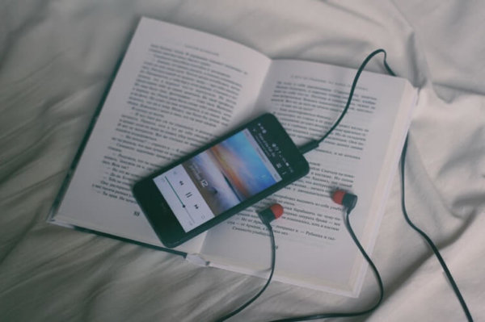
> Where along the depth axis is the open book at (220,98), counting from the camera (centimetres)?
65.1
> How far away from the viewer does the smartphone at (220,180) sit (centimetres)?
61.6
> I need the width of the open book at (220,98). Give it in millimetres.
256
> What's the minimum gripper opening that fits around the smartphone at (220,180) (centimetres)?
6.0
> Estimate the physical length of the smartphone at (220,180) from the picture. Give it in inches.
5.3
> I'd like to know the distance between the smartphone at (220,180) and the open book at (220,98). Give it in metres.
0.079
